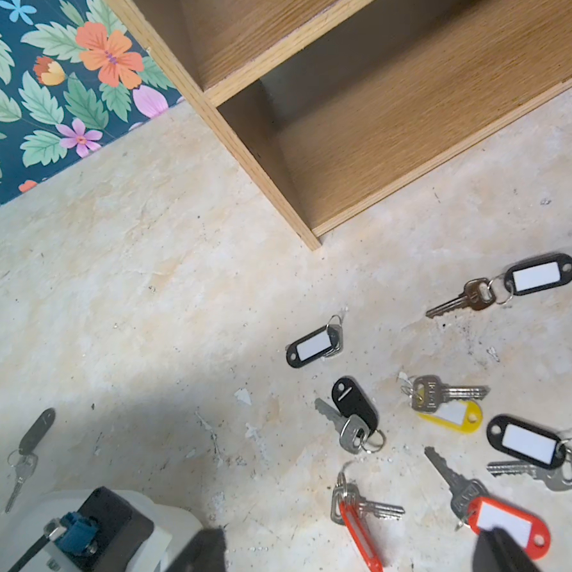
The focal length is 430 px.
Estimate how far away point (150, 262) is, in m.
0.48
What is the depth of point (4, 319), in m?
0.55
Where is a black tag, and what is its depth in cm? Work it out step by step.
Position in the image: (349, 398)
Edge pixels: (336, 382), (373, 432)
Size in the image = sqrt((373 - 336)^2 + (432 - 382)^2) = 62 px
True size: about 4.6 cm
Depth = focal length * true size / size in the image = 430 * 4.6 / 62 = 31.9 cm
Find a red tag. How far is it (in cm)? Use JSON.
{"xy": [490, 515], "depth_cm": 26.9}
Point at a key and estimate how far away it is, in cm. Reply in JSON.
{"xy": [478, 296], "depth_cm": 32.6}
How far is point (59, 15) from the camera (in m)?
0.49
